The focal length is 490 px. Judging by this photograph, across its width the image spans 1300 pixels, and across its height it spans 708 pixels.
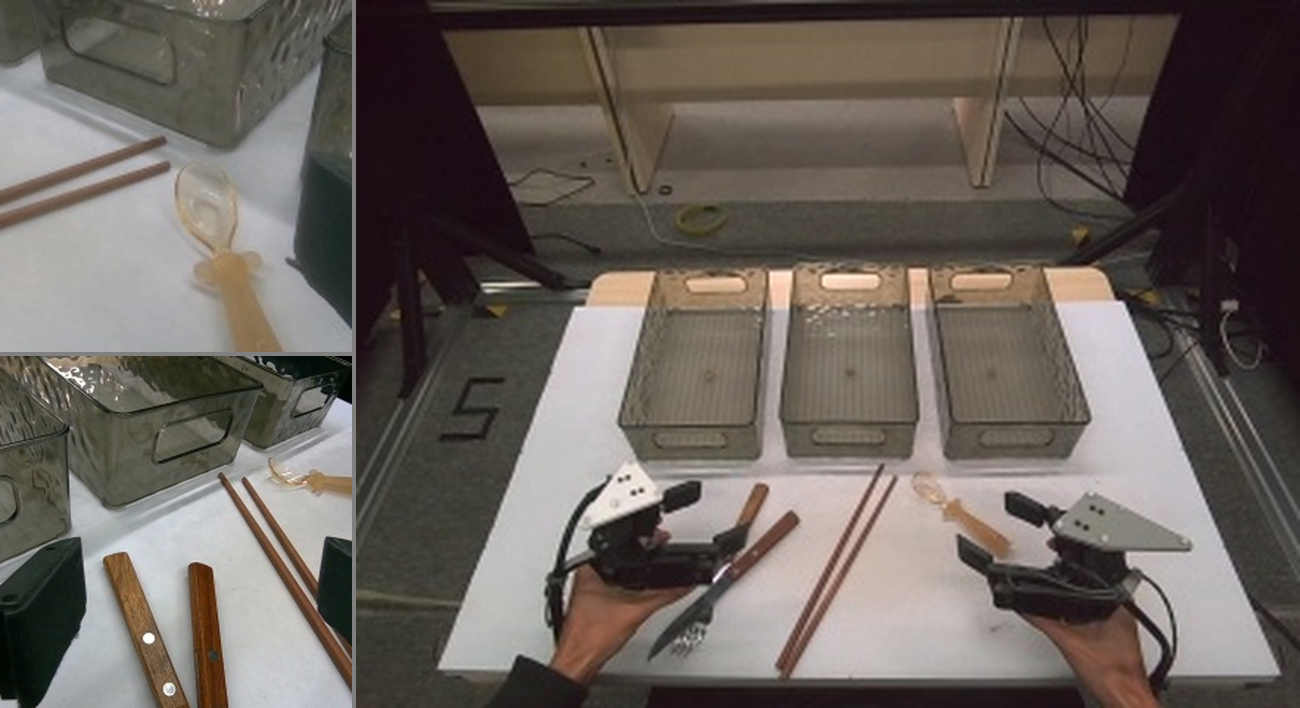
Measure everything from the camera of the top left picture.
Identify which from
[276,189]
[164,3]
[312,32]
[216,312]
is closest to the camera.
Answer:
[216,312]

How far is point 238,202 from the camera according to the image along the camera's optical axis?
0.812 feet

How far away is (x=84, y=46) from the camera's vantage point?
28.6 centimetres

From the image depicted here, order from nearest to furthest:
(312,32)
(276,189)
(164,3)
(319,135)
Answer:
(319,135) → (276,189) → (312,32) → (164,3)

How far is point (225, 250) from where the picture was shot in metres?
0.218

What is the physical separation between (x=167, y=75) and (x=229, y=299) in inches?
5.11

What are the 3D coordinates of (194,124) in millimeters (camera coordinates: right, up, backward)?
(9, 28, -271)

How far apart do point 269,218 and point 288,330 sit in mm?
57

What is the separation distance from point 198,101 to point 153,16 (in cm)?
5.0

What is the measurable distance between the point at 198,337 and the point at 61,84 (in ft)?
0.648

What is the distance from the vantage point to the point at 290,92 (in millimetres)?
313

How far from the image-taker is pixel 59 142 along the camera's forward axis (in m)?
0.282

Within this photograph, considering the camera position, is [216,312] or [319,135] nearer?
[216,312]

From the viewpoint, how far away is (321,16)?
0.305 metres

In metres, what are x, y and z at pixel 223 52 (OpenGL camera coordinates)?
(0.021, 0.058, -0.232)

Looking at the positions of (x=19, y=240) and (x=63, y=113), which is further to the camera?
(x=63, y=113)

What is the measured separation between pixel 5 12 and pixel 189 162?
172 millimetres

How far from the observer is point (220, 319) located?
7.96 inches

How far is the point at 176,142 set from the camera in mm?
280

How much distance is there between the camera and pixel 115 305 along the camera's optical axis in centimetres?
20.5

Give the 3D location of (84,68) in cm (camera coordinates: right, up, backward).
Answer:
(-5.8, 6.8, -29.8)

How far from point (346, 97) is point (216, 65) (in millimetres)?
61

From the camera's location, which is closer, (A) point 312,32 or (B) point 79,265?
(B) point 79,265
